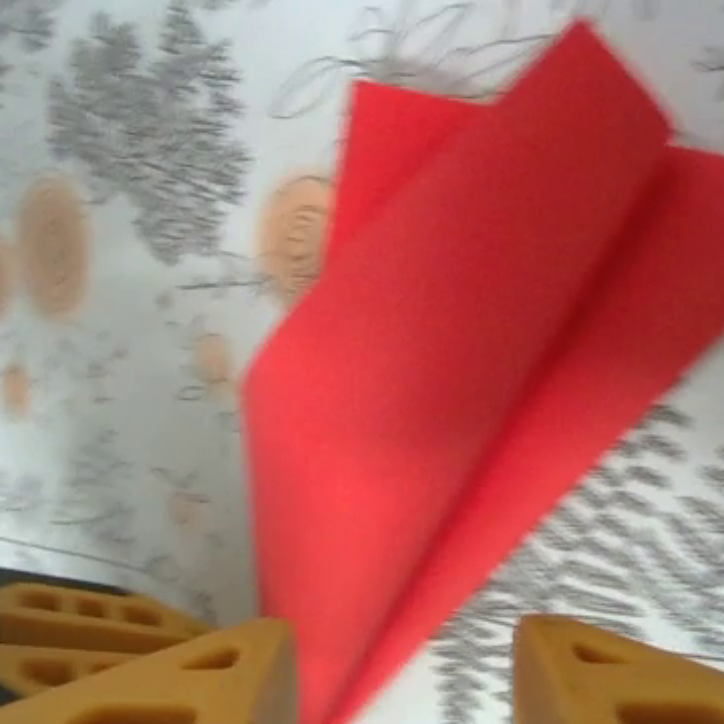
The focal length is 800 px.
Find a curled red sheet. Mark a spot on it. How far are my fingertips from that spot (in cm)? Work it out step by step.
Where the fingertips would meet: pixel (407, 655), depth ≈ 9.4 cm
Curled red sheet: pixel (535, 262), depth ≈ 11.7 cm
Ahead = object depth − fingertip depth = 11.7 − 9.4 = 2.3 cm
Right of the fingertips ≈ 1.9 cm
Down from the fingertips ≈ -5.0 cm
Distance = √(ahead² + right² + down²) = √(2.3² + 1.9² + (-5.0)²) = 5.8 cm
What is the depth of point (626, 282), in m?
0.12
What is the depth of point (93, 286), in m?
0.22
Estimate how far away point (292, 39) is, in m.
0.16
